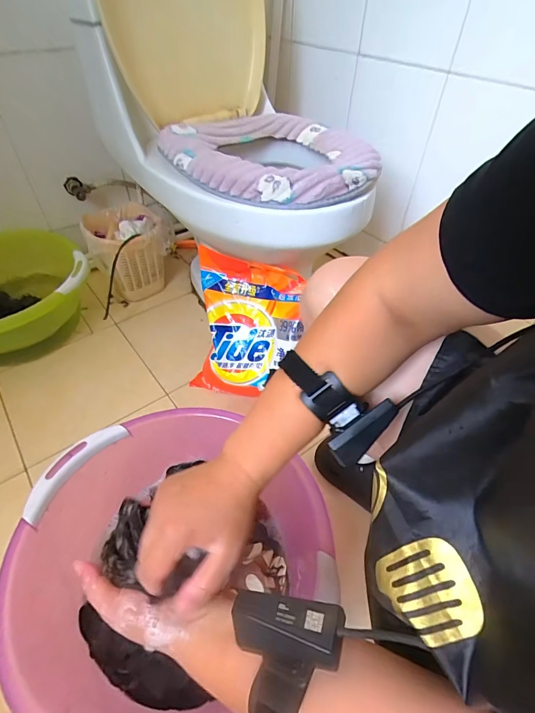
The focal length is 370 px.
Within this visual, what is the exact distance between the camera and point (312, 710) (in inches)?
8.61

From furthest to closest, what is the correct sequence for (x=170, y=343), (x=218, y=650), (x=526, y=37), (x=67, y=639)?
(x=170, y=343), (x=526, y=37), (x=67, y=639), (x=218, y=650)

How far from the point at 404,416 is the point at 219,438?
13.33 inches

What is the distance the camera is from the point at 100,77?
78.0cm

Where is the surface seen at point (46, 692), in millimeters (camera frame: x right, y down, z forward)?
(-221, 336, 366)

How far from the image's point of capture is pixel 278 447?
32.0cm

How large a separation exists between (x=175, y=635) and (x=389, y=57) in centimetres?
115.7

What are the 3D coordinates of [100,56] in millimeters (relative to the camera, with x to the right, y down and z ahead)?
(-340, -609, 744)

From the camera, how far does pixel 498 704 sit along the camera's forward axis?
0.526 ft

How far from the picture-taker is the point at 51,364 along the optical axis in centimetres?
92.6

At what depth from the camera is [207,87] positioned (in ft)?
3.29

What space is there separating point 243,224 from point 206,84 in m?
0.65

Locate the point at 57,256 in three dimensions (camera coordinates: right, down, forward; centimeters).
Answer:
(-60.5, -28.8, 105.4)

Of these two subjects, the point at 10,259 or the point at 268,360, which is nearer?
the point at 268,360

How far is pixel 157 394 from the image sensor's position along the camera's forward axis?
0.85 m

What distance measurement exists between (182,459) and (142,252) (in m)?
0.61

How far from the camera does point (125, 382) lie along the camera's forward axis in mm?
885

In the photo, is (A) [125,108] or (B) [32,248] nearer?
(A) [125,108]

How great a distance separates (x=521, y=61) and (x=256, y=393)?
0.78 m

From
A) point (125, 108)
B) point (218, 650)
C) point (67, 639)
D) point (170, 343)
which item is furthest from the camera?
point (170, 343)

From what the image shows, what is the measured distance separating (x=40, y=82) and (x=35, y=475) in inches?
39.50

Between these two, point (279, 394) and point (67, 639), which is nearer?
point (279, 394)

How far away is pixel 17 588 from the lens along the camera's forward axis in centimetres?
42.4
